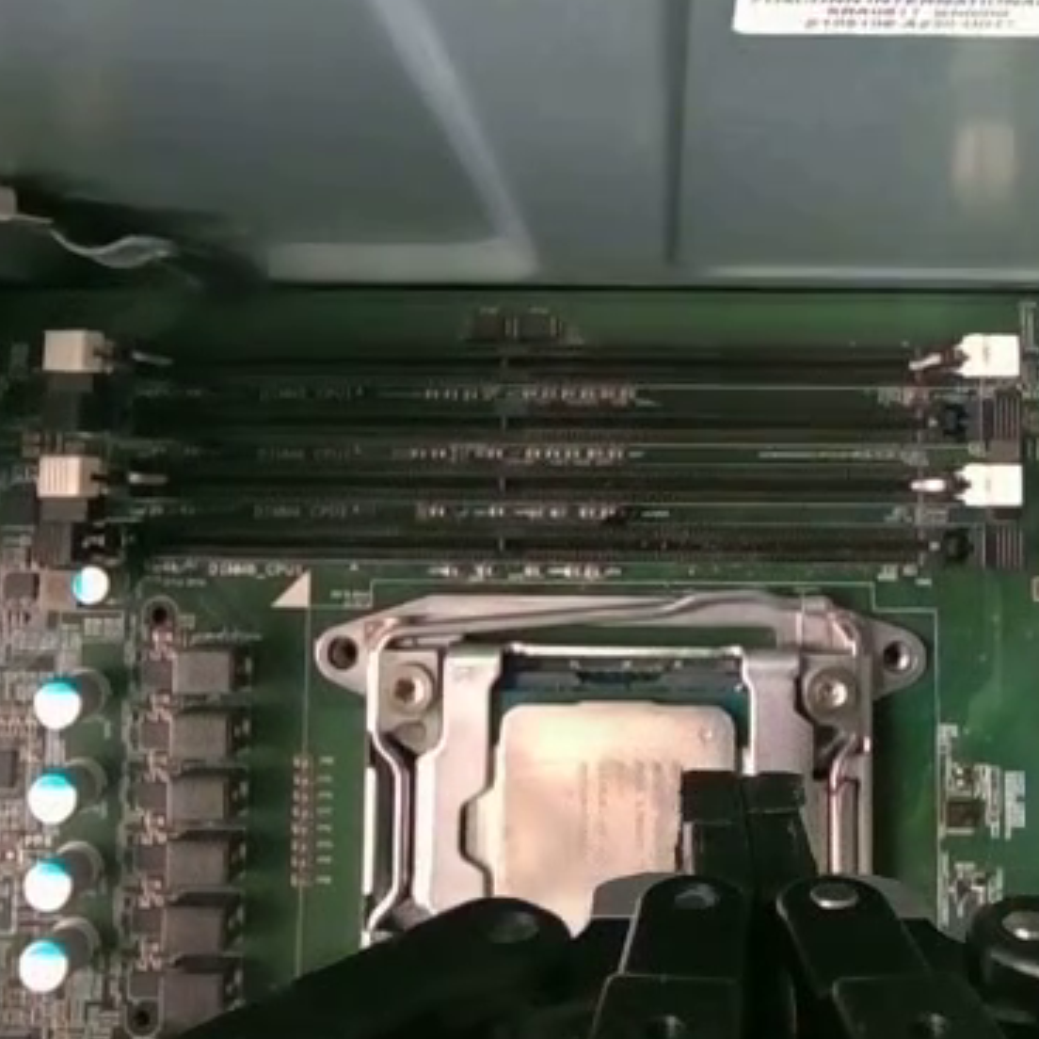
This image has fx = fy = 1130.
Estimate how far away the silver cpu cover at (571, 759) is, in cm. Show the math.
Physical span ≈ 8.3 cm
Edges: (367, 768), (872, 746)
Span in the image = √((872 - 367)² + (768 - 746)²) = 505 px
Depth = focal length · physical span / span in the image = 1130 · 8.3 / 505 = 18.6 cm
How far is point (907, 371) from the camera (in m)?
0.191
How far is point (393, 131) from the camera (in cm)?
12.6
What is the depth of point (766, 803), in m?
0.144
